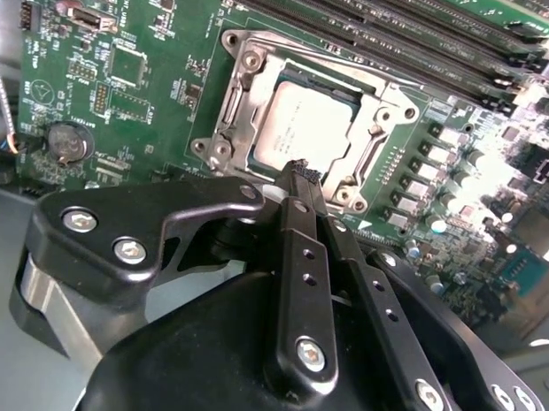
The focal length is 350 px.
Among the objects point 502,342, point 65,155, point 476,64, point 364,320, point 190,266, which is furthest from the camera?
point 502,342

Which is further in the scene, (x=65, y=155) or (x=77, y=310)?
(x=65, y=155)

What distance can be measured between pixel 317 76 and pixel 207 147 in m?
0.067

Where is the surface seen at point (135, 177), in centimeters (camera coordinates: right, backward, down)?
(-7.9, -19.8, -1.6)

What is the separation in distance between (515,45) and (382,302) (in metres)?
0.144

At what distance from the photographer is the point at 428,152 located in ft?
0.585

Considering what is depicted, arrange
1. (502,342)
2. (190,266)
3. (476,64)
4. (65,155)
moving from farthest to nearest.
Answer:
(502,342) → (65,155) → (476,64) → (190,266)

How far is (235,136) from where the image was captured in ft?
0.581

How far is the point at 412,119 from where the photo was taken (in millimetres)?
177

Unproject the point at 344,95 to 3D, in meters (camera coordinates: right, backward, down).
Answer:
(0.034, -0.170, -0.054)

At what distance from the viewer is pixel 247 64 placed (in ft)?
0.535

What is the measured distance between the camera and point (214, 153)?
0.184 metres

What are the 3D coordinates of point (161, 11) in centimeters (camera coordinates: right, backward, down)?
(-5.2, -16.0, -9.0)

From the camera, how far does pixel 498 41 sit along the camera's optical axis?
15.6 cm

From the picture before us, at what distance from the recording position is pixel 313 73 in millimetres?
167

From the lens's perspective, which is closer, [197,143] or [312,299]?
[312,299]

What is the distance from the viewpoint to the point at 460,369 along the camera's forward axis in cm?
8.8

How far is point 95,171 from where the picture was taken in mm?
197

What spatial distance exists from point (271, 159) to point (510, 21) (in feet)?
0.386

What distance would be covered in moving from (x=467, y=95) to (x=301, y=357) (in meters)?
0.158

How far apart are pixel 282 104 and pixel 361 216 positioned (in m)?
0.080

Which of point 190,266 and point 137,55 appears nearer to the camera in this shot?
point 190,266

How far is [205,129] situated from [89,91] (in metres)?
0.062
